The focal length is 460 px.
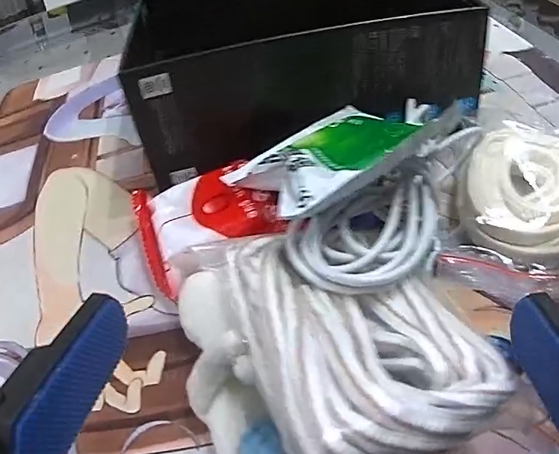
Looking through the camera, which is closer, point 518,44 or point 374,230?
point 374,230

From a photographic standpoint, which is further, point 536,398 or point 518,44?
point 518,44

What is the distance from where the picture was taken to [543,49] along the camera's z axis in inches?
11.88

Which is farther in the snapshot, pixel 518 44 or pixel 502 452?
pixel 518 44

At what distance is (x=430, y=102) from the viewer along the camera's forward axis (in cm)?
21.8

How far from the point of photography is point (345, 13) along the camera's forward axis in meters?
0.285

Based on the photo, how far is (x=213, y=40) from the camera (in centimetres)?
28.6

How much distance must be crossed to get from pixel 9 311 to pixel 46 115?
0.604ft

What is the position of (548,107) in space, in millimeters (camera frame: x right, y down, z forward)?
(168, -71, 244)

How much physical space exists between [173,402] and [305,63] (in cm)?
14.9

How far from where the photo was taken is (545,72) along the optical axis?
0.890 feet

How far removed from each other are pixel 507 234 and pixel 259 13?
210 millimetres

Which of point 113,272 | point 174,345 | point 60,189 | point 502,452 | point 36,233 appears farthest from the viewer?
point 60,189

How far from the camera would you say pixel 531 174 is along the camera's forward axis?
0.583ft

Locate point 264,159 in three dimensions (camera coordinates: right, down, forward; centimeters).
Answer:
(-0.6, -2.7, 18.5)

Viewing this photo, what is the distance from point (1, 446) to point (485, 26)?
238 millimetres

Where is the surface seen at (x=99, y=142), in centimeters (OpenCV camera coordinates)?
(-11.7, -5.1, 27.9)

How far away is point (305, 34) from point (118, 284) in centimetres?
13.7

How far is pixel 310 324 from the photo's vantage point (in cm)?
11.8

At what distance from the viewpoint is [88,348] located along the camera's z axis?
0.093 metres

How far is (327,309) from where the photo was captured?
0.123m

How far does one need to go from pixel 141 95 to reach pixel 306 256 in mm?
107

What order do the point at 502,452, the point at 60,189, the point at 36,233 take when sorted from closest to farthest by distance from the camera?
the point at 502,452 → the point at 36,233 → the point at 60,189
